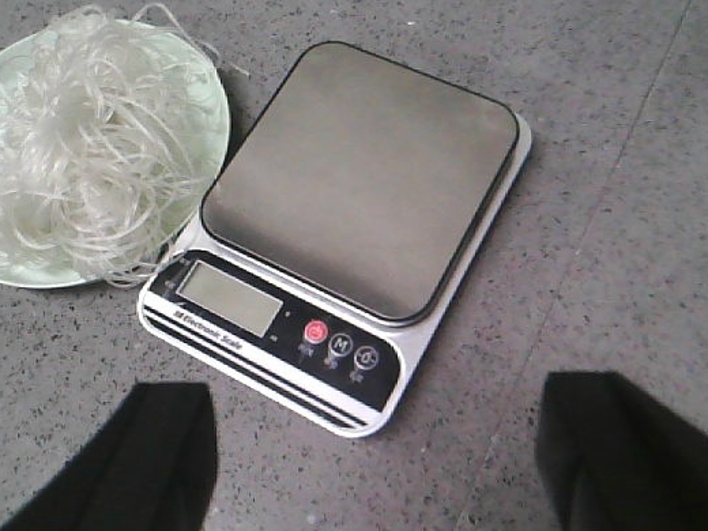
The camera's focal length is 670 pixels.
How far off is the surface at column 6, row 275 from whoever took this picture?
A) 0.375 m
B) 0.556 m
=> A) 0.375 m
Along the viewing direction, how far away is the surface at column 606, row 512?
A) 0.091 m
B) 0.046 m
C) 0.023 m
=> A) 0.091 m
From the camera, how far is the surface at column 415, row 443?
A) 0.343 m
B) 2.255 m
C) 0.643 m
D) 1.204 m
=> A) 0.343 m
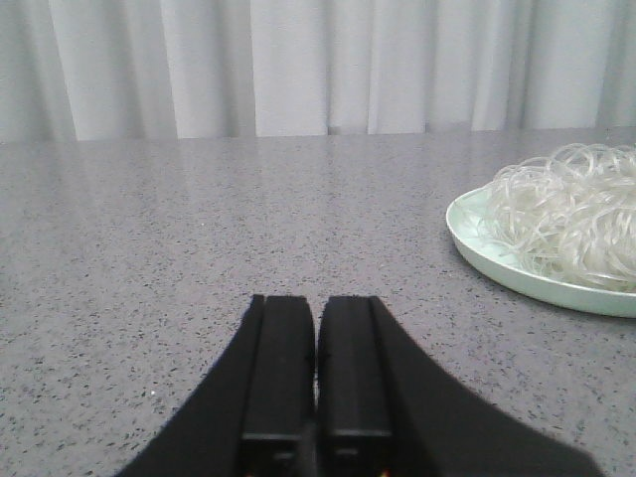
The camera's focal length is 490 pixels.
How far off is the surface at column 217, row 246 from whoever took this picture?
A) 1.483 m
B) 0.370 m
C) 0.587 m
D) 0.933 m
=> B) 0.370 m
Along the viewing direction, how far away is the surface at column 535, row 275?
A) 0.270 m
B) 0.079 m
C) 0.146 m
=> A) 0.270 m
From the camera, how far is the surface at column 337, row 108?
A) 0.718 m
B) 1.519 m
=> A) 0.718 m
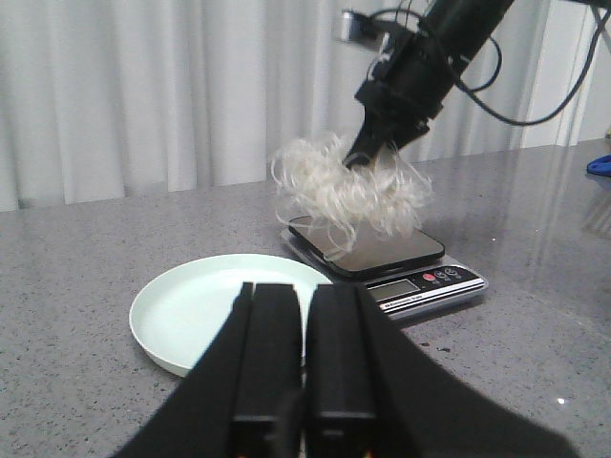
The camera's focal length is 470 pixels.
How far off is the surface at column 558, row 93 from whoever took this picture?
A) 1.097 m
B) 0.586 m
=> A) 1.097 m
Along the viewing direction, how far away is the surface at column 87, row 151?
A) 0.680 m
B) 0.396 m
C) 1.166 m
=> A) 0.680 m
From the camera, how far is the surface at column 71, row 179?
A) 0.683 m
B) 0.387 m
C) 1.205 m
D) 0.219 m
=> A) 0.683 m
